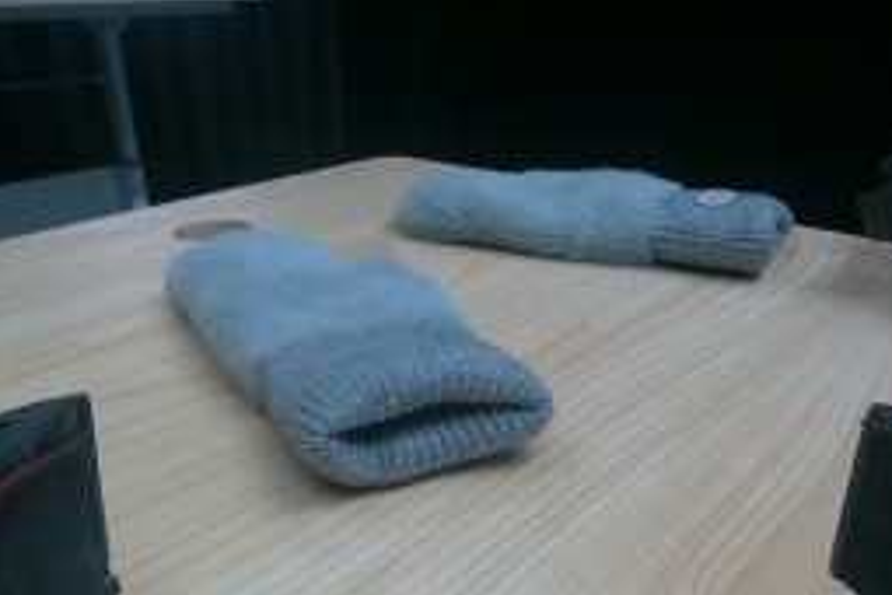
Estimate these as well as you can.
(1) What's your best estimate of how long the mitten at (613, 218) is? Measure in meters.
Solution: 0.205 m.
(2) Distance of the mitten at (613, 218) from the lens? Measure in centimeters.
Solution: 40.6 cm.
